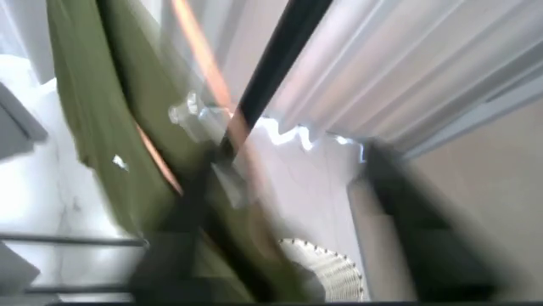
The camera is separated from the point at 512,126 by 35 in.
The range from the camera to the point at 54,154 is 39 in.
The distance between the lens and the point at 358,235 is 53 in.
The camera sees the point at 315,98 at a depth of 47 in.
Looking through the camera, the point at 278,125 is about 56 in away.
